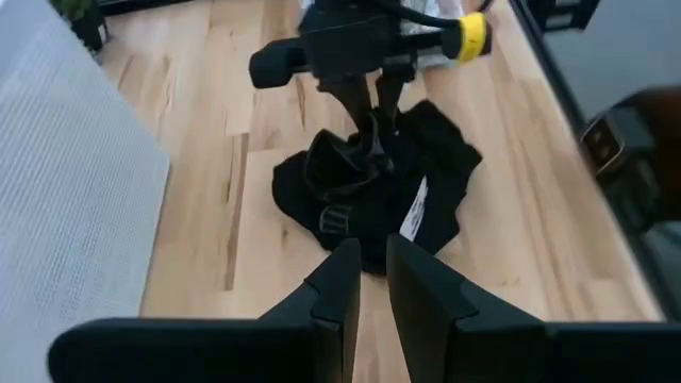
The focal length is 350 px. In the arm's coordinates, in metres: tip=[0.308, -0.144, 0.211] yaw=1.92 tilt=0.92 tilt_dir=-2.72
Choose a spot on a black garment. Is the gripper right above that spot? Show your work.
Black garment: at (365, 182)
Going straight down, the gripper lands at: (382, 353)
Offset right in the picture ≈ -0.006 m
Offset up in the picture ≈ 0.137 m
Picture right, in the arm's axes = (cos(yaw), sin(yaw)) = (cos(1.92), sin(1.92)) = (-0.342, 0.940)
Picture up, in the arm's axes = (-sin(yaw), cos(yaw)) = (-0.940, -0.342)
Move = offset right · picture right + offset up · picture up = -0.006 · (-0.342, 0.940) + 0.137 · (-0.940, -0.342) = (-0.127, -0.052) m
Goal = tip + move = (0.308, -0.144) + (-0.127, -0.052) = (0.181, -0.196) m
Distance to move = √((-0.127)² + (-0.052)²) = 0.137 m
Lined up (within 0.02 m)? 0.137 ≥ 0.02, so no
